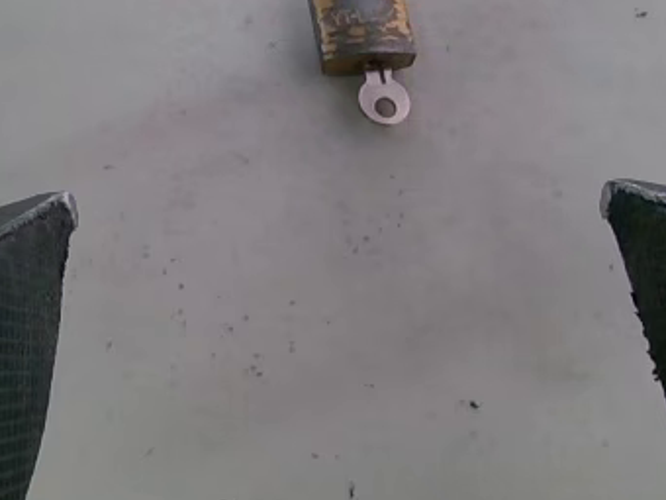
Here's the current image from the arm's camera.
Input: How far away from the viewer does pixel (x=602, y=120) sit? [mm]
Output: 199 mm
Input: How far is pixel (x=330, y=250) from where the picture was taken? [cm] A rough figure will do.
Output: 18 cm
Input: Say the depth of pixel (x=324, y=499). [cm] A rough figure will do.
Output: 16 cm
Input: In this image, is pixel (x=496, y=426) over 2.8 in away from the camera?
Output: Yes
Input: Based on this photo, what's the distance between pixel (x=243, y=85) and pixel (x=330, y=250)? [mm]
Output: 49 mm
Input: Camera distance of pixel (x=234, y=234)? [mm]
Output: 180 mm
